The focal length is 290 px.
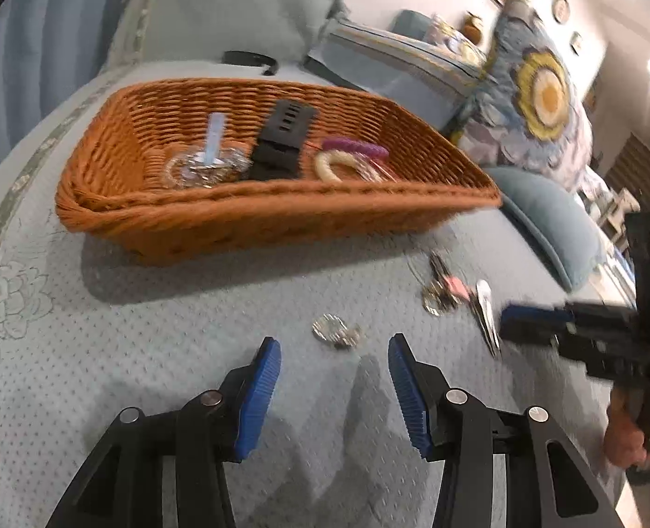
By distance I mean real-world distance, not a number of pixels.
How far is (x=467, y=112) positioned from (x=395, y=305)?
16.63 inches

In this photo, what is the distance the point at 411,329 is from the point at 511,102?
1.431ft

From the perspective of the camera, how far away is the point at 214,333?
12.5cm

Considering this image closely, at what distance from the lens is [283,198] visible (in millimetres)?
107

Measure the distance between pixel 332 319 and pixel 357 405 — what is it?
47 millimetres

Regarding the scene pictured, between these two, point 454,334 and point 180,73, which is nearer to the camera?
point 454,334

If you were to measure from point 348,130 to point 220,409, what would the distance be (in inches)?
11.46

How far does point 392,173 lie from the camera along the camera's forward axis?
267mm

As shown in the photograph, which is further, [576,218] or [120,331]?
[576,218]

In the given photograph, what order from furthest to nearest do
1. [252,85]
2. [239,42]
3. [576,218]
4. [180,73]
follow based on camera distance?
[239,42]
[180,73]
[576,218]
[252,85]

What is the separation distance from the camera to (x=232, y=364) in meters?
0.117

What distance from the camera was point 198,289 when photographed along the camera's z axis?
0.453 feet

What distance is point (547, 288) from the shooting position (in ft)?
0.889

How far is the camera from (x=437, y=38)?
890 mm

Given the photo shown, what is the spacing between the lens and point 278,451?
0.096 m

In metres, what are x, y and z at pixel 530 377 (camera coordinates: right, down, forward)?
(0.147, 0.081, 0.154)

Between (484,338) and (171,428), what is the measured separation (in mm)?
184

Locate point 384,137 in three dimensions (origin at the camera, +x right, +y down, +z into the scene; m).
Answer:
(0.064, -0.140, 0.289)

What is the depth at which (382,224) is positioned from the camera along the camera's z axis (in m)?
0.188

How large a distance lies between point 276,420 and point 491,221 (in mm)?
352

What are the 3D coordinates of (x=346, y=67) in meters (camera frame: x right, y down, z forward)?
(0.058, -0.595, 0.710)

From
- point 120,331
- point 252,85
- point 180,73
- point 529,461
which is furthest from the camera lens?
point 180,73

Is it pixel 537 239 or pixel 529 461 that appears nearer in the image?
pixel 529 461
